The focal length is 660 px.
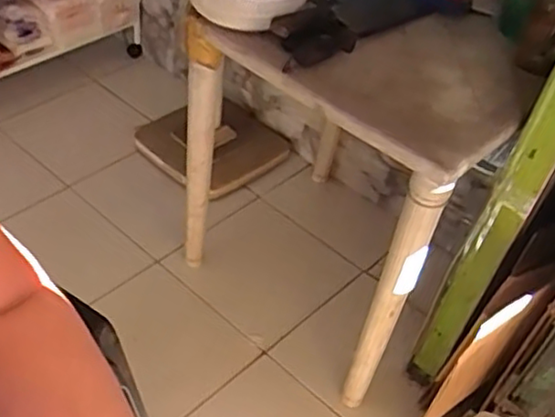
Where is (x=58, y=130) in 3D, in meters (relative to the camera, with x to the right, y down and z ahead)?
(-0.671, -0.233, 2.018)

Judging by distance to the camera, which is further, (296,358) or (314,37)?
(296,358)

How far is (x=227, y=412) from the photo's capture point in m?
1.539

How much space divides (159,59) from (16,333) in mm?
1960

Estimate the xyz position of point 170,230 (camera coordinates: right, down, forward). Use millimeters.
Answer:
(-275, 60, 1664)

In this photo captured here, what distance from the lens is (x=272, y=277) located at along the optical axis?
174.3 centimetres

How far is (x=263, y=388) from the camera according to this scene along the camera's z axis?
1507mm

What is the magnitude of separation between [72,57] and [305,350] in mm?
1307

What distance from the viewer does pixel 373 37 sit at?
1.265 m

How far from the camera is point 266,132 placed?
6.461 feet

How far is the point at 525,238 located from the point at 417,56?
376mm

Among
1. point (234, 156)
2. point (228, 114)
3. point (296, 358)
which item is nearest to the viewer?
point (296, 358)

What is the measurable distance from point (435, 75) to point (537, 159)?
0.755 ft

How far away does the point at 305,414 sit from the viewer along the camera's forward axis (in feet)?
4.814

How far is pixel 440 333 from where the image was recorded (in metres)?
1.395

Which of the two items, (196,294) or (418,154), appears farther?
(196,294)

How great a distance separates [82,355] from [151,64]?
6.497ft

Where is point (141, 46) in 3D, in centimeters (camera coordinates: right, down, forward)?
(-45.4, -52.6, 222.9)

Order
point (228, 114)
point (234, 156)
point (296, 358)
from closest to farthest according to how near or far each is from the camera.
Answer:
point (296, 358) → point (234, 156) → point (228, 114)

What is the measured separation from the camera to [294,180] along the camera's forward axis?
1938 mm

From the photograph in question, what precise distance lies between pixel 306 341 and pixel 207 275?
0.310 meters

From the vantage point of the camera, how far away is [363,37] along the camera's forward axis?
1.253m
